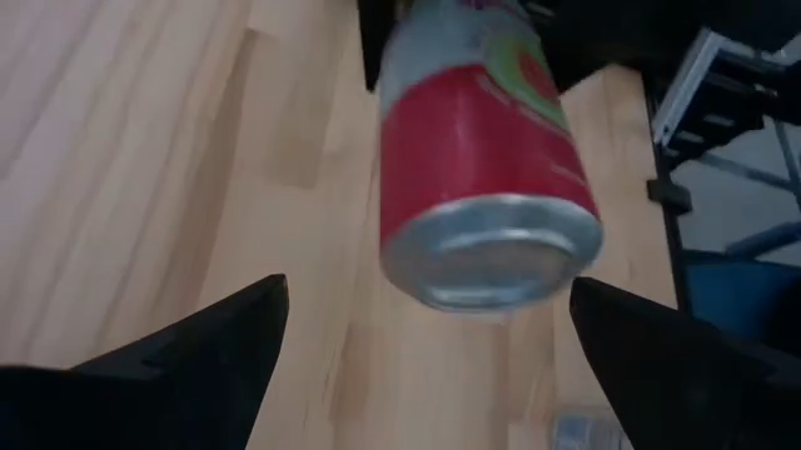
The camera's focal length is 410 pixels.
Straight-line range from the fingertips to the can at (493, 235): 2.3 cm.
